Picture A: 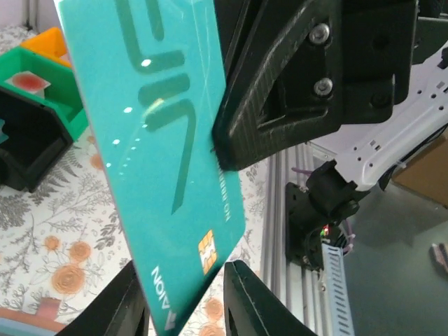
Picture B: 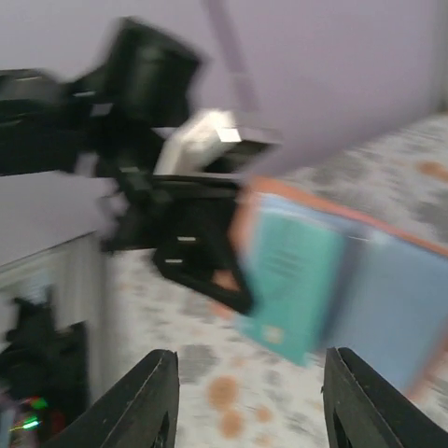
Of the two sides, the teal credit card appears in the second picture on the right.
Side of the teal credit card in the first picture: left.
